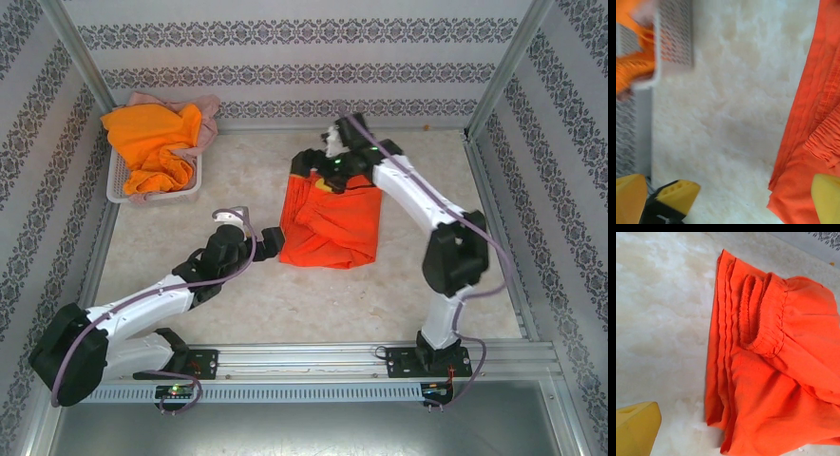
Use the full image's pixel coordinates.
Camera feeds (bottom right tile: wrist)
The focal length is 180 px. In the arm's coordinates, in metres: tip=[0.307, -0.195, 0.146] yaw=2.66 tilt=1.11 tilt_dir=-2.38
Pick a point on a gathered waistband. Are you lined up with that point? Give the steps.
Gathered waistband: pixel (765, 326)
Where the gripper would land if it went straight down: (683, 435)
Offset right in the picture: about 0.076 m
Offset up in the picture: about 0.142 m
Picture right, in the arm's axes = (cos(yaw), sin(yaw)) = (cos(2.66), sin(2.66)) = (-0.886, 0.463)
Picture up, in the arm's axes = (-sin(yaw), cos(yaw)) = (-0.463, -0.886)
Move = offset right * picture right + offset up * picture up = 0.076 * (-0.886, 0.463) + 0.142 * (-0.463, -0.886) = (-0.133, -0.091) m
New position = tip + move = (0.307, -0.195) + (-0.133, -0.091) = (0.174, -0.286) m
Length of the move = sqrt((-0.133)^2 + (-0.091)^2) = 0.161 m
Lined up (within 0.02 m)? 0.161 >= 0.02, so no
